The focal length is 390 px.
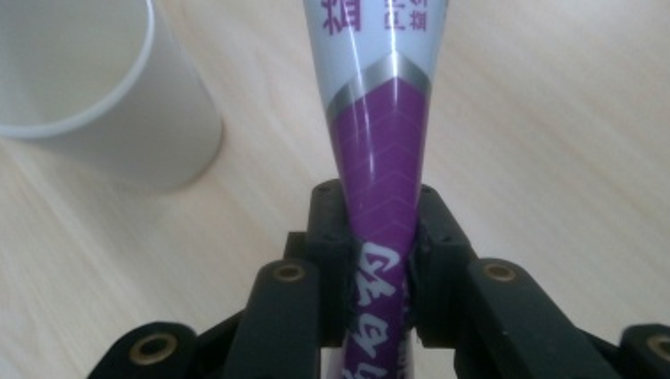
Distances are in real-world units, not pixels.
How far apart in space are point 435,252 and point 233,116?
18.7 cm

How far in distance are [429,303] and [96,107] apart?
4.73 inches

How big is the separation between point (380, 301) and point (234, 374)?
40mm

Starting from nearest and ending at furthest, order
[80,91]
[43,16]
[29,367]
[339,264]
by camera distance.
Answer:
[339,264] → [43,16] → [80,91] → [29,367]

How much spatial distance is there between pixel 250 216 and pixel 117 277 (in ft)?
0.269

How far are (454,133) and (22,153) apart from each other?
0.262 meters

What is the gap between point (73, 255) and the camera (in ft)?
0.721

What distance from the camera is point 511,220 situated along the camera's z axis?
21.3 cm

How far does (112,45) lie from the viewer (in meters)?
0.182

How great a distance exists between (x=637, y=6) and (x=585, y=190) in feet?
0.413

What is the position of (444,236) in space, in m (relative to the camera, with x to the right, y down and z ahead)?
(0.021, 0.009, 0.075)

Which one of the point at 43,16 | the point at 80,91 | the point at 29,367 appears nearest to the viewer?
the point at 43,16

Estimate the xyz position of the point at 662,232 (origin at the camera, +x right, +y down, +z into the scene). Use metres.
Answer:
(0.178, 0.024, 0.208)

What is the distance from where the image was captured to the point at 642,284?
0.204m

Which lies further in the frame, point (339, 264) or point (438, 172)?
point (438, 172)

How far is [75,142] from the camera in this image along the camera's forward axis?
0.440 ft

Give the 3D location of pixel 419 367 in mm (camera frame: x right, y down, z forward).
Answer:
(44, 92, 200)

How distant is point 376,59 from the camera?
0.074 metres

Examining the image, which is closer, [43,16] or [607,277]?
[43,16]

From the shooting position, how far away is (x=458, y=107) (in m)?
0.227

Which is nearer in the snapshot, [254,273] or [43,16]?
[43,16]

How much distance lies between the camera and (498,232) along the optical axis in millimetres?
212

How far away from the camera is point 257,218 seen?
21.9 centimetres
